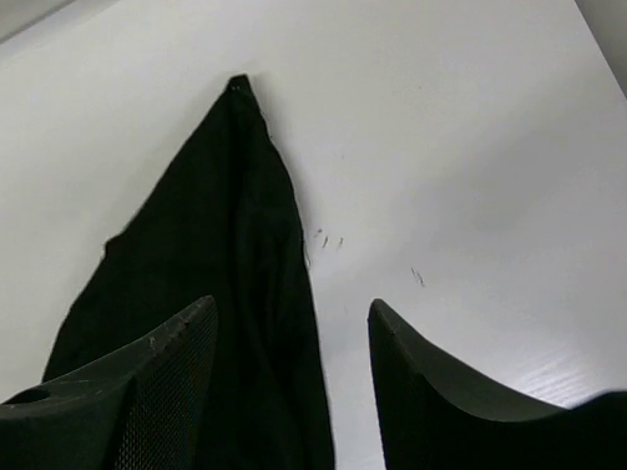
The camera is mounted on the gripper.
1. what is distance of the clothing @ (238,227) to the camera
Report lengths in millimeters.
around 427 mm
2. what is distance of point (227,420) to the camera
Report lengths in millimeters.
around 425 mm
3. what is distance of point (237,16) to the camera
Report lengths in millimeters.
around 464 mm
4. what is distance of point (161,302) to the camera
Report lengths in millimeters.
around 438 mm
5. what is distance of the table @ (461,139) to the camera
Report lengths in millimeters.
around 445 mm
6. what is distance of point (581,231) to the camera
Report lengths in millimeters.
around 435 mm
